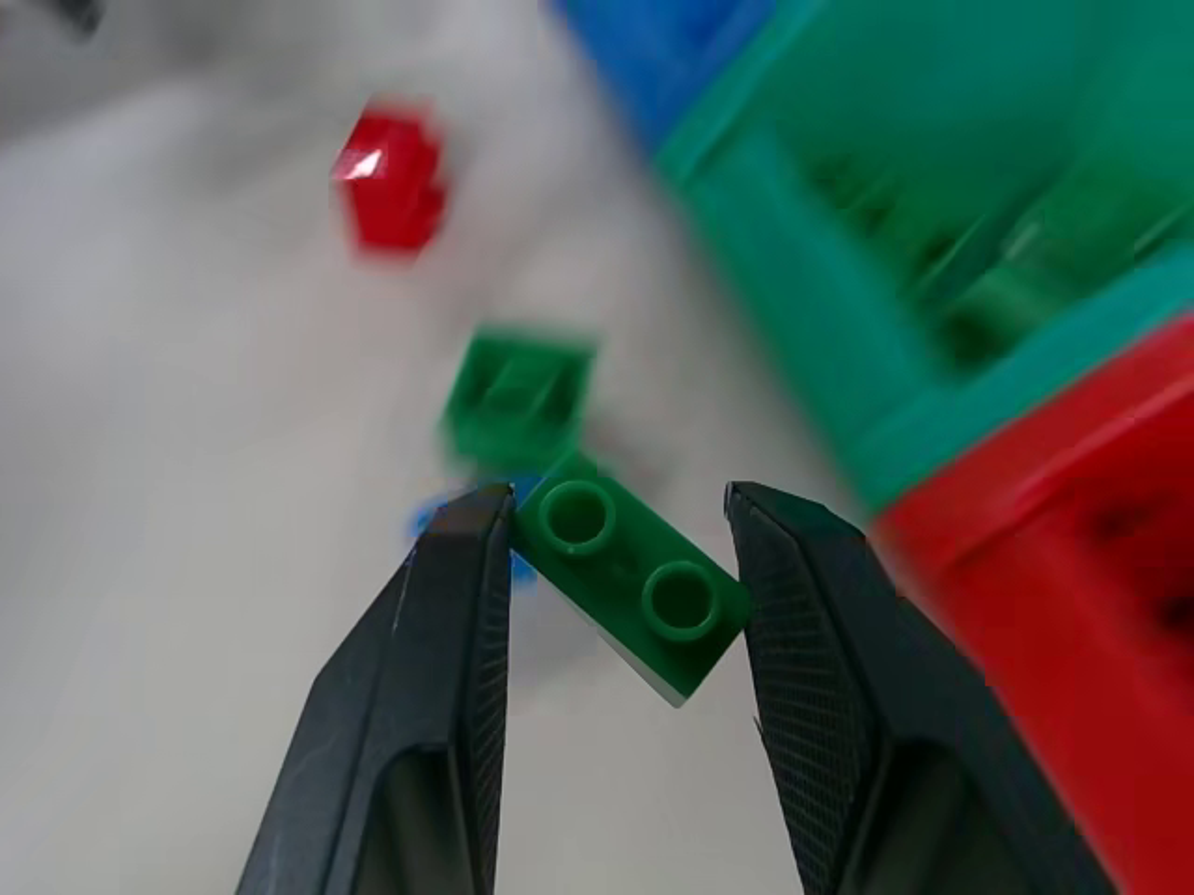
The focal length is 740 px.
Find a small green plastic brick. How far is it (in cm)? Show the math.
Location: (668, 610)
Edge pixels: (530, 494), (720, 656)
Apparent span = √((720 − 530)² + (656 − 494)²) = 250 px
Real span ≈ 3.1 cm
Distance = focal length × real span ÷ apparent span = 740 × 3.1 ÷ 250 = 9.2 cm
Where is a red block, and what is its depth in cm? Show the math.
Location: (387, 166)
Edge pixels: (388, 110), (388, 248)
Apparent span = 248 − 110 = 138 px
Real span ≈ 4.0 cm
Distance = focal length × real span ÷ apparent span = 740 × 4.0 ÷ 138 = 21.4 cm
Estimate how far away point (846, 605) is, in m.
0.07
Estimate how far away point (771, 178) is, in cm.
19.2
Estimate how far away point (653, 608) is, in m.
0.09
